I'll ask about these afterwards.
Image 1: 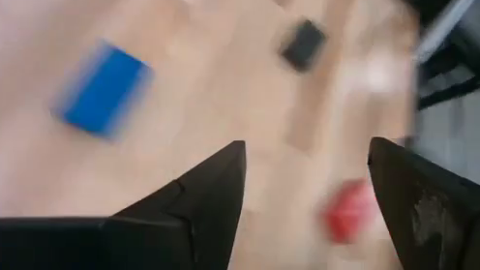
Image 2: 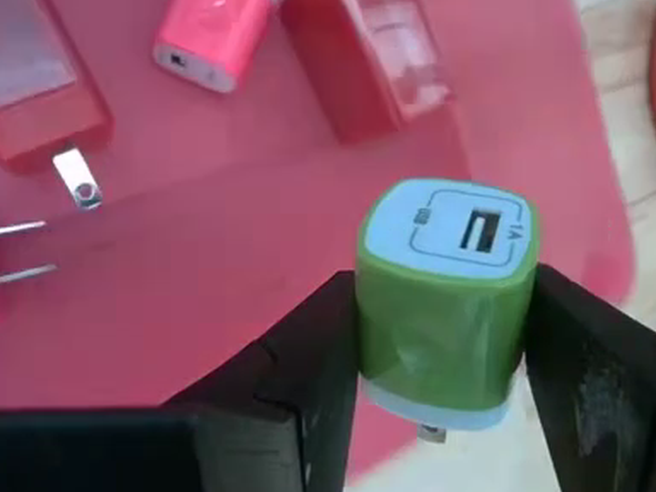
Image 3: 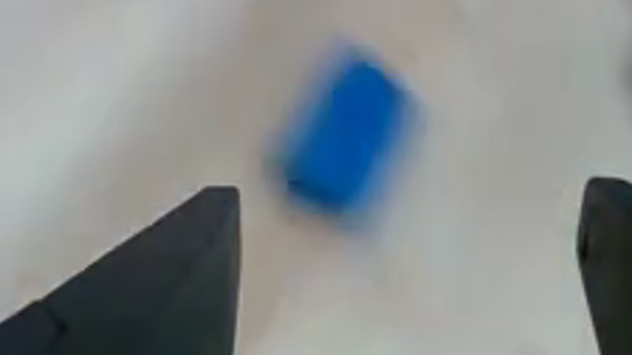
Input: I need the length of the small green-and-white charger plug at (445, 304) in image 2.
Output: Around 43 millimeters, longest side.
